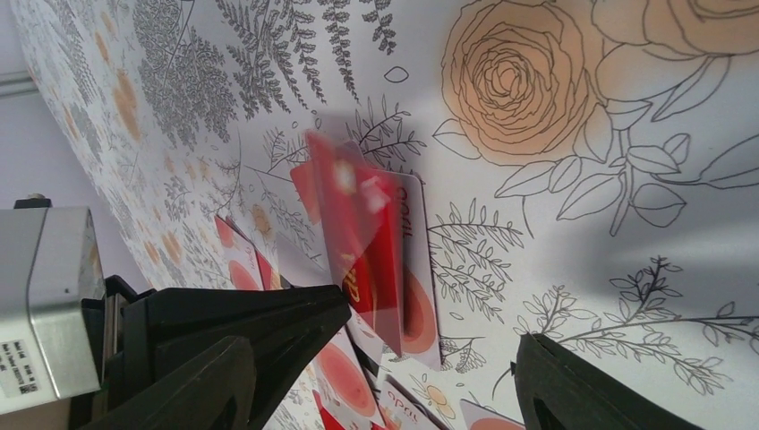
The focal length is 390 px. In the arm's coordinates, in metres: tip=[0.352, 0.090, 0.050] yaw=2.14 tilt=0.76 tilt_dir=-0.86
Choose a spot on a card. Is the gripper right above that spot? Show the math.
Card: at (238, 248)
Where the gripper would land: (482, 274)
Offset right in the picture ≈ -0.186 m
Offset up in the picture ≈ -0.076 m, ignoring height (the point only appears above the landing spot because of the viewpoint)
Picture right, in the arm's axes = (cos(yaw), sin(yaw)) = (cos(2.14), sin(2.14)) = (-0.539, 0.842)
Picture up, in the arm's axes = (-sin(yaw), cos(yaw)) = (-0.842, -0.539)
Move = offset right × picture right + offset up × picture up = -0.186 × (-0.539, 0.842) + (-0.076) × (-0.842, -0.539) = (0.164, -0.116) m
New position = tip + move = (0.352, 0.090) + (0.164, -0.116) = (0.516, -0.026) m
Distance to move = √(0.164² + (-0.116)²) = 0.201 m
Lined up (within 0.02 m)? 0.201 ≥ 0.02, so no
